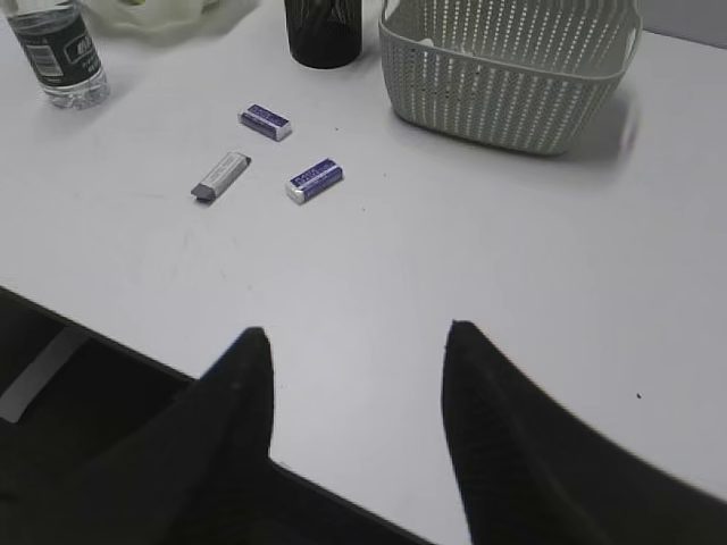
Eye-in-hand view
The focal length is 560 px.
Let me know the depth of the spot at pixel (600, 137). (in centimeters)
=> 50.7 cm or so.
What is the direct line distance between the spot at pixel (381, 404) and the spot at pixel (600, 137)? (in centimeters)
=> Roughly 32.4 cm in a straight line.
Give me the depth of the spot at pixel (542, 454). (in centimeters)
=> It's roughly 7.3 cm from the lens.
How far apart, point to point, are the spot at pixel (542, 454) and the spot at pixel (563, 130)? (in centimeters)
=> About 42.8 cm, straight-line.
Is the spot at pixel (381, 404) in excess of 50 cm from the lens? Reply YES or NO.
=> NO.
